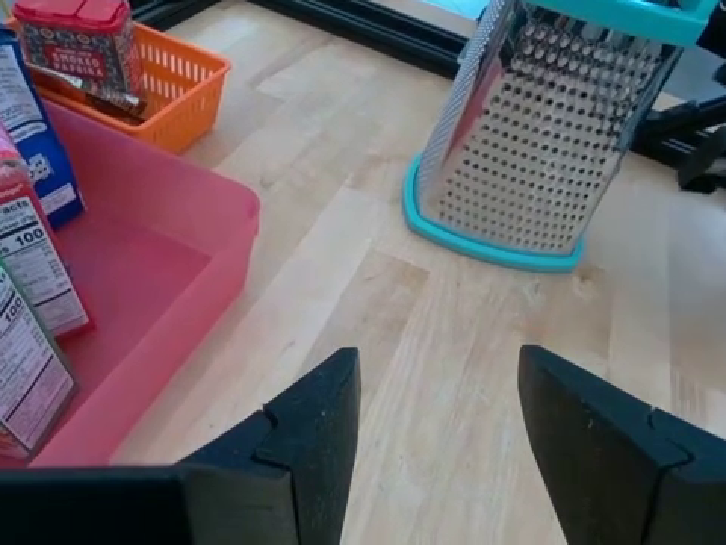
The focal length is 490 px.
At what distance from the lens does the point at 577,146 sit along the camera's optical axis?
0.312 metres

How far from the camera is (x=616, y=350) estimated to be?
1.118ft

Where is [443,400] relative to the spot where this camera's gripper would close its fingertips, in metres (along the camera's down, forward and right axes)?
(0.058, 0.187, 0.033)

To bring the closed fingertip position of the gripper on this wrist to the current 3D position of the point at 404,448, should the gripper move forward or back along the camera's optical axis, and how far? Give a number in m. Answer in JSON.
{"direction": "forward", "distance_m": 0.164}

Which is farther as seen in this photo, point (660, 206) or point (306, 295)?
point (660, 206)

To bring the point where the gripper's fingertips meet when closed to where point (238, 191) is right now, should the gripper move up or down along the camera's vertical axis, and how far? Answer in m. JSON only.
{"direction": "up", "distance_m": 0.067}

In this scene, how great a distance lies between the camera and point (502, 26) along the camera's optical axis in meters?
0.290

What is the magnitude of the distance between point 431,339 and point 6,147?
0.792ft

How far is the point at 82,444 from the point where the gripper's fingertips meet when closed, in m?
0.174

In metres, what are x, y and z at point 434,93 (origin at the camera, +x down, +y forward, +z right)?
(-0.193, 0.525, 0.078)

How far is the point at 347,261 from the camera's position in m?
0.354

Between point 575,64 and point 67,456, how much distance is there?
1.057 ft

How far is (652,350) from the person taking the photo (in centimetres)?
34.6

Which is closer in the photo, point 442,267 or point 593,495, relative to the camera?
point 593,495

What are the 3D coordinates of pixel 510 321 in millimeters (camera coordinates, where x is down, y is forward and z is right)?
(35, 341, 105)

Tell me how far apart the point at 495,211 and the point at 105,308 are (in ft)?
0.873

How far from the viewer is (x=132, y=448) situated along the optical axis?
25.2 centimetres

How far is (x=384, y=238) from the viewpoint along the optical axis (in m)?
0.375

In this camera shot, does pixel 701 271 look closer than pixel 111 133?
No

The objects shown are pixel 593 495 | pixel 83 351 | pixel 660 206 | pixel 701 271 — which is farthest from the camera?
pixel 660 206

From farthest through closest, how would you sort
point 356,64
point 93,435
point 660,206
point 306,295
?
point 356,64 → point 660,206 → point 306,295 → point 93,435

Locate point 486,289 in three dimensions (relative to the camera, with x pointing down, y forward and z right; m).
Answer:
(0.013, 0.357, 0.091)

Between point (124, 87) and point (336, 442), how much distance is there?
14.64 inches

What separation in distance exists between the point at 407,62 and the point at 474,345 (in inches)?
14.51

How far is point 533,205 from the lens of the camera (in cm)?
34.6

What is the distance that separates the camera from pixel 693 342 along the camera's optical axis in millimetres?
357

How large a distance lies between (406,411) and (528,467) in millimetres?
77
